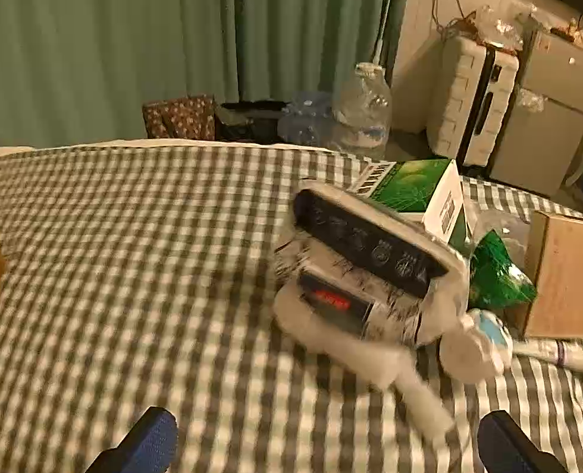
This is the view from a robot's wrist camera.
1. Could you estimate how far point (253, 104) is from the camera? Report lengths in feet. A rough figure will do.
Roughly 7 ft.
2. Point (406, 106) — depth? Report lengths in feet. A rough figure will do.
Roughly 6 ft.
3. Please identify which of point (421, 246) and point (383, 83) is nearest the camera.
Point (421, 246).
4. Point (345, 12) farther than point (363, 454) by? Report lengths in feet. A rough figure will do.
Roughly 5 ft.
